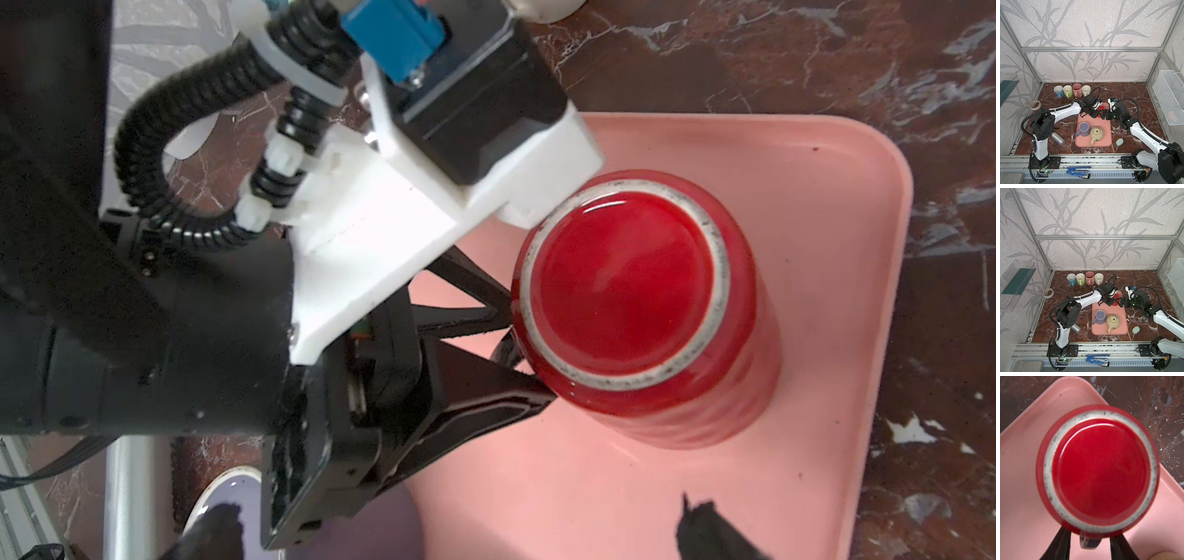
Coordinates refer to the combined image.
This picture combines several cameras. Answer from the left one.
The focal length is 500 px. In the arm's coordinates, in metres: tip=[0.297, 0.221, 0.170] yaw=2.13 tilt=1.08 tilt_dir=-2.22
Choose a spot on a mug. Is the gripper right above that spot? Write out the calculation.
Mug: at (648, 302)
Spot straight below the gripper: (654, 530)
Error right in the image: about 0.030 m
Error up in the image: about 0.060 m
Image right, in the arm's axes = (cos(yaw), sin(yaw)) = (cos(2.13), sin(2.13)) = (-0.531, 0.848)
Image up, in the arm's axes = (-sin(yaw), cos(yaw)) = (-0.848, -0.531)
Move = error right * image right + error up * image up = 0.030 * (-0.531, 0.848) + 0.060 * (-0.848, -0.531) = (-0.067, -0.006) m
Goal = tip + move = (0.297, 0.221) + (-0.067, -0.006) = (0.230, 0.215) m
Distance to move = sqrt((-0.067)^2 + (-0.006)^2) = 0.067 m
Lined up (within 0.02 m)? 0.067 >= 0.02, so no
